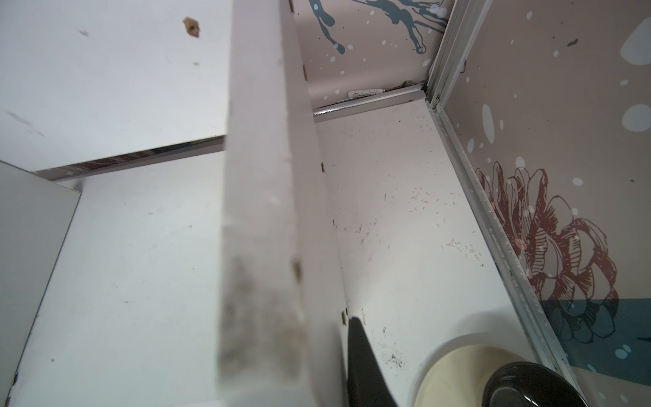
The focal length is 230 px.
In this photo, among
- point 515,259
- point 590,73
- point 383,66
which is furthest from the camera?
point 383,66

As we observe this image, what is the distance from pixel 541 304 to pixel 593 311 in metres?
0.08

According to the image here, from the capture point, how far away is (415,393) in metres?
0.31

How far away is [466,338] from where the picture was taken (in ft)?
1.08

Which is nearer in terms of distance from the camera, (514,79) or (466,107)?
(514,79)

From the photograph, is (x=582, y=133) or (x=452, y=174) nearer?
(x=582, y=133)

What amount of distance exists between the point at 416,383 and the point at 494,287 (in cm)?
17.8

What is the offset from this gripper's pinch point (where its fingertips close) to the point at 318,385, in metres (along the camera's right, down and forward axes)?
(-0.002, -0.013, -0.045)

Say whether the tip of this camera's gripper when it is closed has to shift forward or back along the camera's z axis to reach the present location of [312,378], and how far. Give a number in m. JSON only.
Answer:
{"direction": "back", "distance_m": 0.048}

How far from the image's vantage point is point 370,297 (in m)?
0.36

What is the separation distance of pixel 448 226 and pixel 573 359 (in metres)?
0.24

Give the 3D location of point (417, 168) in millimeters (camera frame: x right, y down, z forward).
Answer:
(177, -60, 439)

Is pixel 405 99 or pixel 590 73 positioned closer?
pixel 590 73

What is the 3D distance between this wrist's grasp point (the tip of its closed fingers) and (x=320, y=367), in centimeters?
4.4

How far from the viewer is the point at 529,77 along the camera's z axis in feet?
1.05

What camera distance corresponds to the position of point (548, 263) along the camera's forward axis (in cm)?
35.0

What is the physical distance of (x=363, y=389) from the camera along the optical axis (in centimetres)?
5.4

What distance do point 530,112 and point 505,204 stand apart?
0.16 meters

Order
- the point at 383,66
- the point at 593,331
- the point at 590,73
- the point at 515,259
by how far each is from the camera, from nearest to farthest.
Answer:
the point at 590,73 < the point at 593,331 < the point at 515,259 < the point at 383,66

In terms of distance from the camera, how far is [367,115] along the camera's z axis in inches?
19.48

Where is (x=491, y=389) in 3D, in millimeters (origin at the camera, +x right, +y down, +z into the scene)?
(195, 206, 268)

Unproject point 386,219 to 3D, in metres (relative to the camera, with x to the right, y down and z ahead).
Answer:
(0.108, 0.030, 0.407)

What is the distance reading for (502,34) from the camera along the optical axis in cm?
34.6

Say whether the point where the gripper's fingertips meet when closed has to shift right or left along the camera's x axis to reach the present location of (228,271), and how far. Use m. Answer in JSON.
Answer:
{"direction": "left", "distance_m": 0.022}

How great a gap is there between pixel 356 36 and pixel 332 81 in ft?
0.32

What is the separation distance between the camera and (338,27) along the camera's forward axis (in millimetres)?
417

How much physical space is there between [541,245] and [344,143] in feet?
1.20
